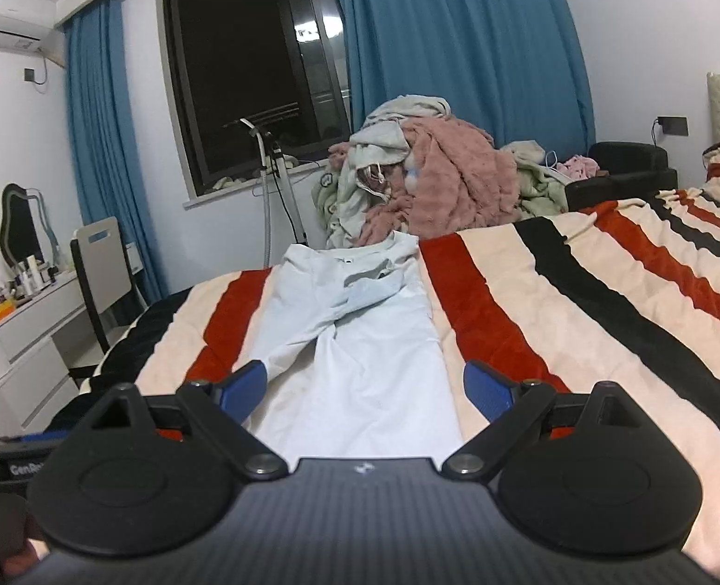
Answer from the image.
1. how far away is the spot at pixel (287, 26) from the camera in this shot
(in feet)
4.9 ft
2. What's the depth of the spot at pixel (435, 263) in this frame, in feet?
2.0 ft
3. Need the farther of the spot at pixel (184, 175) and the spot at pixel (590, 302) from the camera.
the spot at pixel (184, 175)
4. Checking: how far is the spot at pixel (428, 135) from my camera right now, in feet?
3.7 ft
